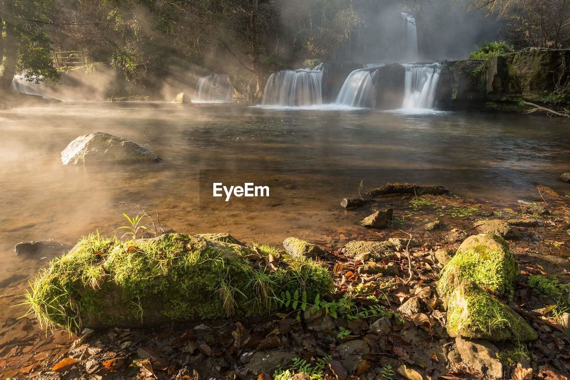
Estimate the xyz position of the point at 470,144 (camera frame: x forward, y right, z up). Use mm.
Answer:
(11555, 6490, 1586)

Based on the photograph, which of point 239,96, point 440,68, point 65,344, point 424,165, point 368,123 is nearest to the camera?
point 65,344

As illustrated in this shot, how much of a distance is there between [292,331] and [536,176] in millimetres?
7858

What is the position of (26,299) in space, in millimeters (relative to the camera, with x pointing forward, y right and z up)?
(3203, -2509, -1067)

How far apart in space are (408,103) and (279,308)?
22563 millimetres

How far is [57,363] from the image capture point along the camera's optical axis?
2.35 metres

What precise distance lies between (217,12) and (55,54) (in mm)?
23667

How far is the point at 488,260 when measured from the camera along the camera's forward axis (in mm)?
2998

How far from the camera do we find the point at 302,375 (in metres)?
2.18

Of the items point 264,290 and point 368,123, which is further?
point 368,123

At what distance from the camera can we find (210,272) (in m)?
2.67

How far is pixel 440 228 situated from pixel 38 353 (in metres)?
4.83

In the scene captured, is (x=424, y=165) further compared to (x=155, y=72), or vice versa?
(x=155, y=72)

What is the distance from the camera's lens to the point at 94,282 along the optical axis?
8.40 feet

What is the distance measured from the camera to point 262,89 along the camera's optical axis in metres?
28.6

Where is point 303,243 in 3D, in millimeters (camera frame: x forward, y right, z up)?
(4078, 234, -659)

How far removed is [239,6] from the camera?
2488 cm

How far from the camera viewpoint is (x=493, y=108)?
20844 millimetres

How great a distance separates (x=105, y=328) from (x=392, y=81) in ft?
76.8

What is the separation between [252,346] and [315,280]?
2.44 feet

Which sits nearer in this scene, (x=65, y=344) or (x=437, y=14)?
(x=65, y=344)

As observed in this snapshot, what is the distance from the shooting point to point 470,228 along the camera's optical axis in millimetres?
4785

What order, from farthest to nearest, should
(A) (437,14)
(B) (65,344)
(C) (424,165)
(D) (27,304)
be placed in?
(A) (437,14)
(C) (424,165)
(D) (27,304)
(B) (65,344)
